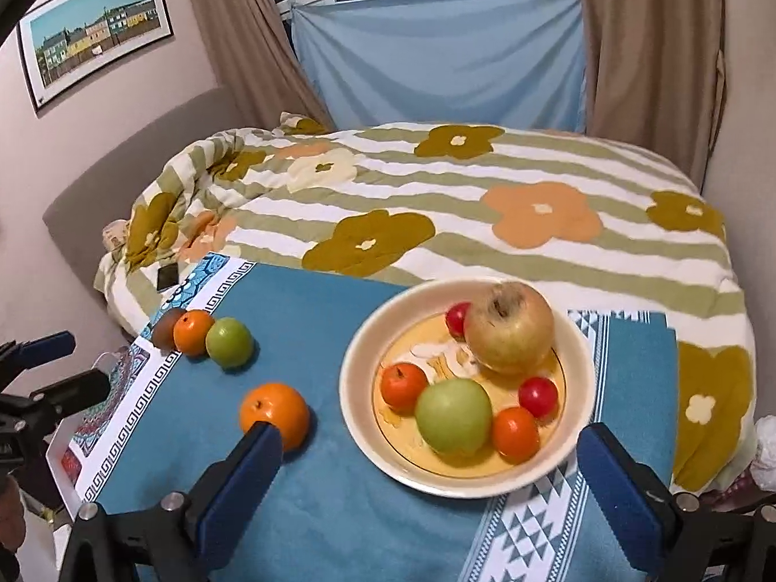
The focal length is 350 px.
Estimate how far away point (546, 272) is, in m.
0.633
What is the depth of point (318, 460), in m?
0.261
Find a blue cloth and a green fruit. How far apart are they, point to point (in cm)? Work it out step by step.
Blue cloth: at (488, 55), depth ~ 109.5 cm
Green fruit: at (453, 411), depth ~ 22.2 cm
Offset in the image plane ~ 116.9 cm
Depth offset = 109.5 - 22.2 = 87.3 cm
Straight-line distance = sqrt(offset in the image plane**2 + depth offset**2) = sqrt(116.9**2 + 87.3**2) = 145.9 cm
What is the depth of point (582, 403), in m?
0.235
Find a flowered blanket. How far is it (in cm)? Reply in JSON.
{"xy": [602, 223], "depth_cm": 69.7}
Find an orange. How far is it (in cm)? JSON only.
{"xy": [275, 404], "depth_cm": 24.7}
